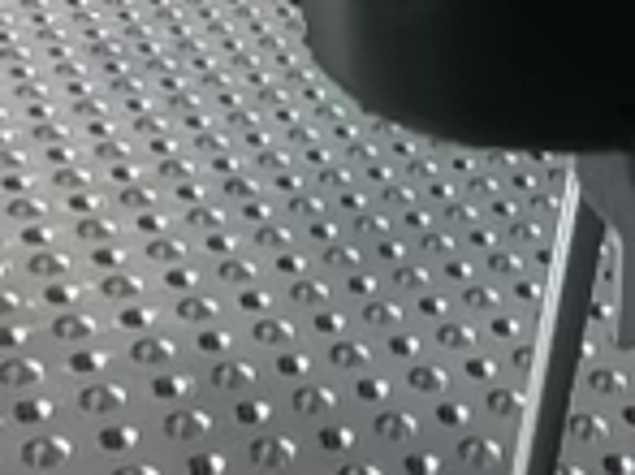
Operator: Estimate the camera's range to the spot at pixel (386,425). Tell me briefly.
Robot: Depth: 11.8 inches.
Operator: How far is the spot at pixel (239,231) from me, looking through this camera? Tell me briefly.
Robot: Roughly 14.4 inches from the viewpoint.
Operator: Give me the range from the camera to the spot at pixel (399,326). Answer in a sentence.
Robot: The camera is 13.0 inches from the spot at pixel (399,326).
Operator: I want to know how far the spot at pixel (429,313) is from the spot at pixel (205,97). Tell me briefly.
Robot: 5.1 inches
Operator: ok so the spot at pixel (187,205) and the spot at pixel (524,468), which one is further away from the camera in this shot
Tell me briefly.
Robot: The spot at pixel (187,205), I'd say.
